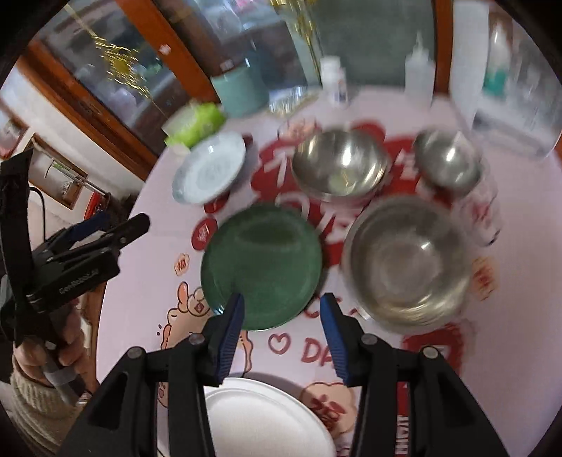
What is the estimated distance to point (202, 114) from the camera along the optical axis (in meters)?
0.425

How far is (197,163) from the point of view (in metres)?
0.421

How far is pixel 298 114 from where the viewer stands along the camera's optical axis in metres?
0.397

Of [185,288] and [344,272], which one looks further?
[185,288]

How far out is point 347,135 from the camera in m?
0.251

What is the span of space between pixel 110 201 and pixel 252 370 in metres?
1.354

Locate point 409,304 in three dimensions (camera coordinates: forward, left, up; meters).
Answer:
(0.215, -0.152, -0.074)

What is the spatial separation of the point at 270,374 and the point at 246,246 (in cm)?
18.1

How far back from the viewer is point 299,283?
26.1 cm

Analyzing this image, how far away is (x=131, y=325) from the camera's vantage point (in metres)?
0.345

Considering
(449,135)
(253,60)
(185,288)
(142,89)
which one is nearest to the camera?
(449,135)

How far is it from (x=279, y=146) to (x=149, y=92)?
0.655 m

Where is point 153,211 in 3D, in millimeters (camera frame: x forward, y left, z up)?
(438, 302, 73)

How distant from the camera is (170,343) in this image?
0.981ft

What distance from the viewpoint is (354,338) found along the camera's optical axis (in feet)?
0.249

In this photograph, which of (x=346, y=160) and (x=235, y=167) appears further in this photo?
(x=235, y=167)

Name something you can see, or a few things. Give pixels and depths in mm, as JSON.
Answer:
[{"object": "green plate", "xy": [261, 265], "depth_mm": 291}, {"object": "small steel bowl", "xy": [446, 160], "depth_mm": 222}, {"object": "pale patterned plate", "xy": [210, 168], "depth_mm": 406}, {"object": "white plate", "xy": [266, 418], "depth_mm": 212}, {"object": "large steel bowl", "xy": [407, 260], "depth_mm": 230}]

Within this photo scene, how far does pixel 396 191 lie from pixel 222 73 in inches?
16.59
